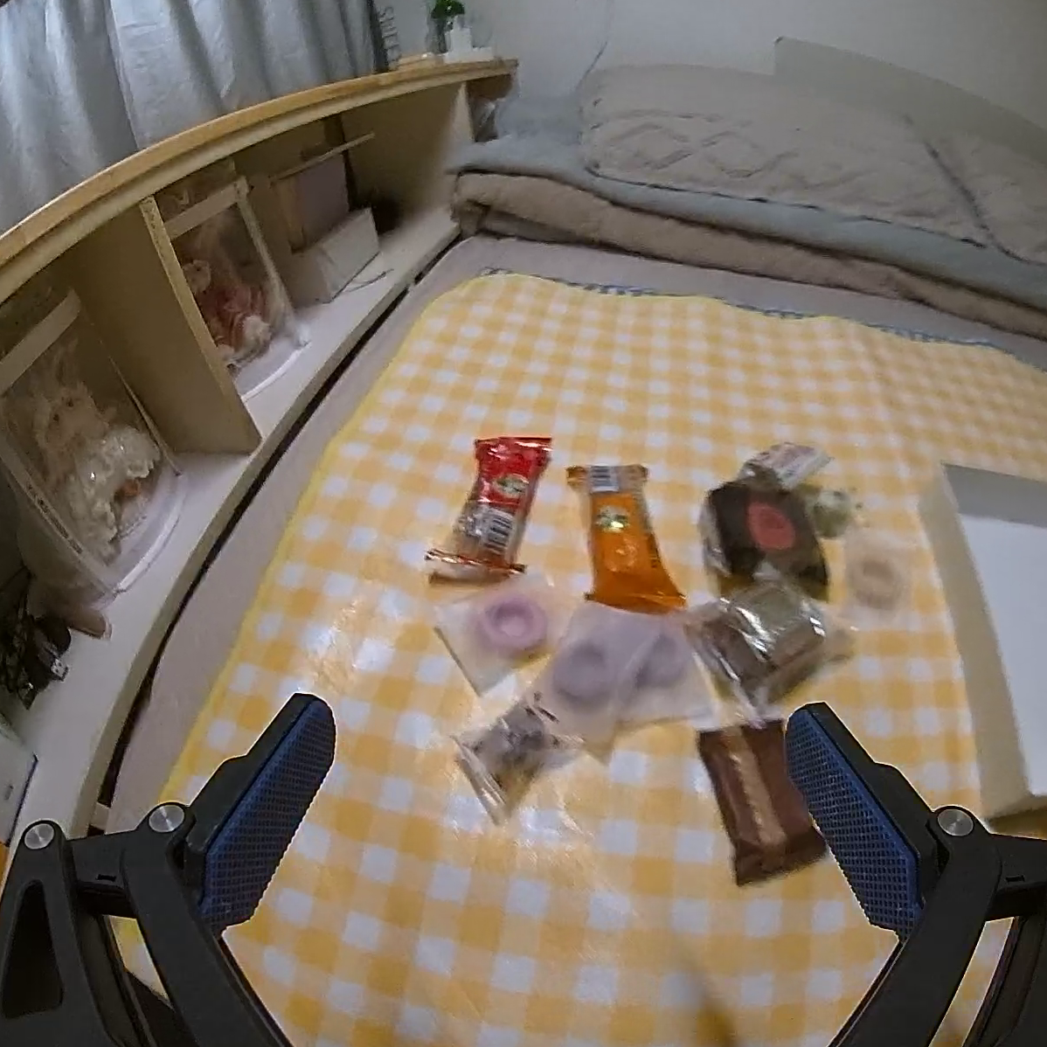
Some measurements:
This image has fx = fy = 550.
- Could you tell me the width of the purple donut at column 510, row 625 in centimeters?
= 4
- How far away from the viewer does the purple donut at column 510, row 625 sit in centimeters?
= 33
- Which one is closer up, the orange wrapper at column 627, row 565 or the yellow checked cloth?
= yellow checked cloth
